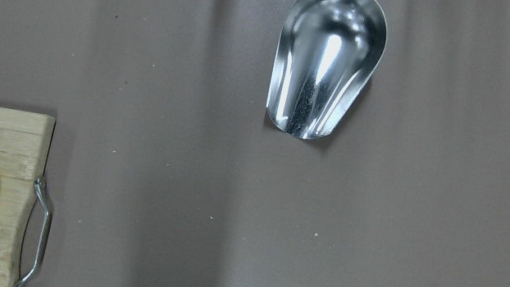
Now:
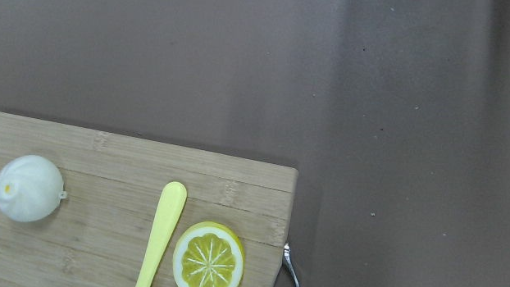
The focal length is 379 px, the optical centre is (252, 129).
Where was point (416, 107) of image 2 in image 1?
[154, 65]
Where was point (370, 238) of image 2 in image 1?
[111, 170]
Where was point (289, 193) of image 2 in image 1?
[40, 135]
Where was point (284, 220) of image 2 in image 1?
[34, 157]
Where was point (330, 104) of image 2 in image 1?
[86, 62]
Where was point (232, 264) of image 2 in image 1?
out of view
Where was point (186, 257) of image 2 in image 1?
out of view
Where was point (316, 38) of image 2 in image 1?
[77, 5]
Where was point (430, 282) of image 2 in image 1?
[155, 202]
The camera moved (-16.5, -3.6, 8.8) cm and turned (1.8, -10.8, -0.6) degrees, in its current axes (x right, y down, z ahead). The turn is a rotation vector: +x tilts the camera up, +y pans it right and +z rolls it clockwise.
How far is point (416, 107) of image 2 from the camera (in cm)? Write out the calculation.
In image 1: (154, 65)
Lens distortion: small
With the camera's turn undone = (154, 65) rotated by (-1.8, 10.8, 0.6) degrees = (228, 78)
Shift in x = 228 - 416 = -188 px
Pixels from centre = 228 - 252 = -24 px
Depth = (focal length · move right - pixels from centre · move ahead) / shift = (379 · (-16.5) - (-24) · 8.8) / (-188) = (-6253.5 - (-211.2)) / (-188) = -6042.3 / (-188) = 32.1 cm
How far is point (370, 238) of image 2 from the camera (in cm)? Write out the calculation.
In image 1: (111, 170)
Lens distortion: small
With the camera's turn undone = (111, 170) rotated by (-1.8, 10.8, 0.6) degrees = (187, 179)
Shift in x = 187 - 370 = -183 px
Pixels from centre = 187 - 252 = -65 px
Depth = (focal length · move right - pixels from centre · move ahead) / shift = (379 · (-16.5) - (-65) · 8.8) / (-183) = (-6253.5 - (-572)) / (-183) = -5681.5 / (-183) = 31.0 cm
